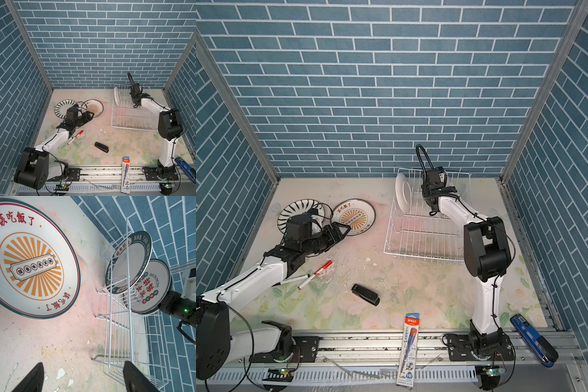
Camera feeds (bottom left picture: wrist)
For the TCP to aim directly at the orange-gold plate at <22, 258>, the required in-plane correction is 11 cm left and 7 cm up.
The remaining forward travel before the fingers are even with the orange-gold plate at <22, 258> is 16 cm.
